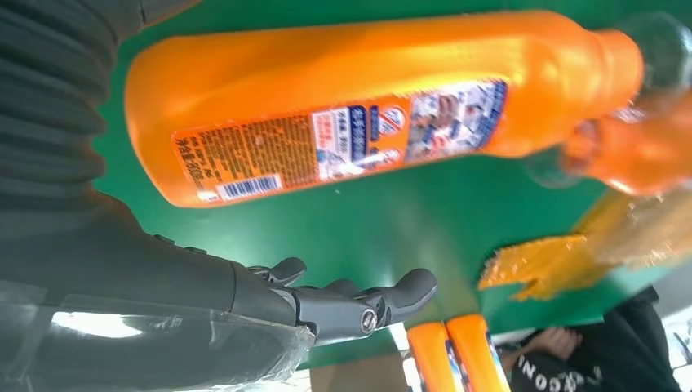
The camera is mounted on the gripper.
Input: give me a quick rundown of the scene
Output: A dark robotic hand reaches in from the left over a green surface, near a large orange bottle lying on its side. Another orange bottle and some crumpled yellow-brown material are on the right. Two more orange items and part of a person in dark clothing with white lettering show at the bottom.
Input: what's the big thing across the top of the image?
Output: an orange plastic bottle
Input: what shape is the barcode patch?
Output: It's a small rectangle with thin stripes.
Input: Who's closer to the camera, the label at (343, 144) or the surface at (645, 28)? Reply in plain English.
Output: Between the label at (343, 144) and the surface at (645, 28), the one more in the foreground is the label at (343, 144).
